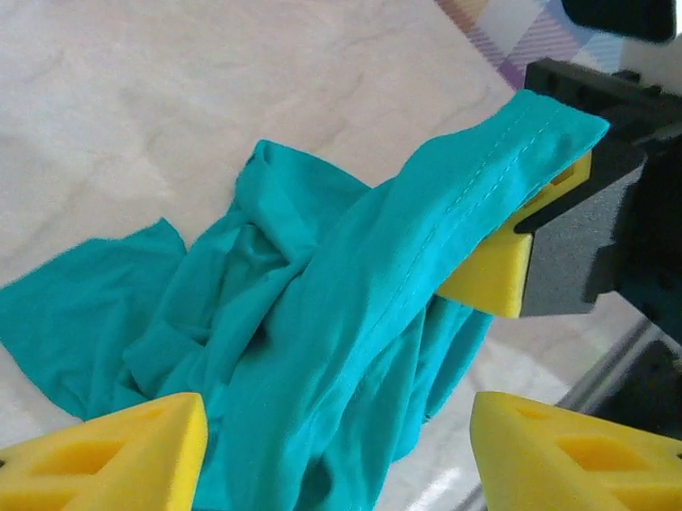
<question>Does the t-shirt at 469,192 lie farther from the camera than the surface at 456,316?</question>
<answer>No.</answer>
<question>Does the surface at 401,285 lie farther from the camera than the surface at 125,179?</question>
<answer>No.</answer>
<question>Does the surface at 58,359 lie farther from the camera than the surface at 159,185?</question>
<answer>No.</answer>
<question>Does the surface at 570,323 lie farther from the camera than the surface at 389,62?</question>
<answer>No.</answer>
